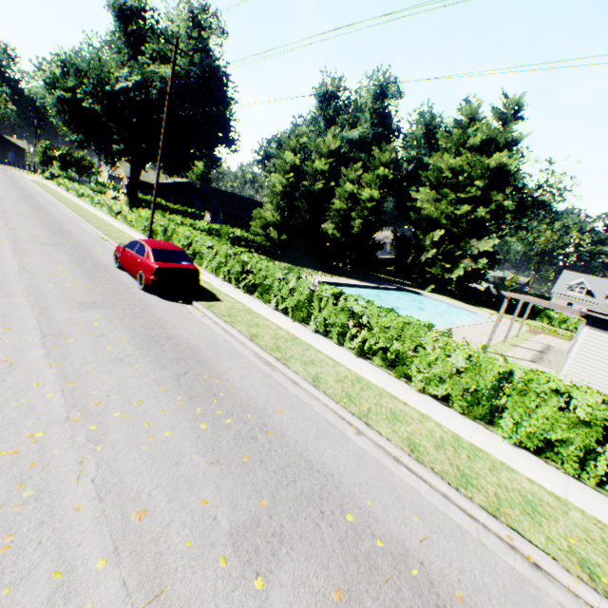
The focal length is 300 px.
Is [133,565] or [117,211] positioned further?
[117,211]

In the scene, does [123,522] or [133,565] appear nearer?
[133,565]

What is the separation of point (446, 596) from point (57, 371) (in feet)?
22.3

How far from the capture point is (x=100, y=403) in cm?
504

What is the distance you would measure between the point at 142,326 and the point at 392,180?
2431 inches

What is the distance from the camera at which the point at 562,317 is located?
3834cm

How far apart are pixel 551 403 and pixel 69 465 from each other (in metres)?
8.84

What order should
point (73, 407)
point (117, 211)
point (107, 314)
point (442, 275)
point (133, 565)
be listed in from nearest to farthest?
point (133, 565)
point (73, 407)
point (107, 314)
point (117, 211)
point (442, 275)

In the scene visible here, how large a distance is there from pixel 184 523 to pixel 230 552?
63 cm

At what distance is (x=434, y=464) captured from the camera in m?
5.64

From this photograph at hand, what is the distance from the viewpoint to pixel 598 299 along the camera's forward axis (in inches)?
1993

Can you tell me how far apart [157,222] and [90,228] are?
439 centimetres

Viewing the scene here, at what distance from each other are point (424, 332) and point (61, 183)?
59.1 metres

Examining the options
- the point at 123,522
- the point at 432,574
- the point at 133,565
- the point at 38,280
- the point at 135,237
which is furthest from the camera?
the point at 135,237

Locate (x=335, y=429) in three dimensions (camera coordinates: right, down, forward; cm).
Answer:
(63, 251, 605)

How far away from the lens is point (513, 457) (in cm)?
657

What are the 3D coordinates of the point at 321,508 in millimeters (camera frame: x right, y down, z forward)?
(244, 2838, 4215)

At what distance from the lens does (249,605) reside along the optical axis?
9.69 ft

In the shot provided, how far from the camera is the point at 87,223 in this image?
2150 cm

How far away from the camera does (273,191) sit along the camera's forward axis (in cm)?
2912

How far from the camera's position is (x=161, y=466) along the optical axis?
4184 millimetres

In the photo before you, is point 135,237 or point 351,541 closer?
point 351,541

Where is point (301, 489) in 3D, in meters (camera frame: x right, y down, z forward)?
(-0.03, 2.71, 4.44)
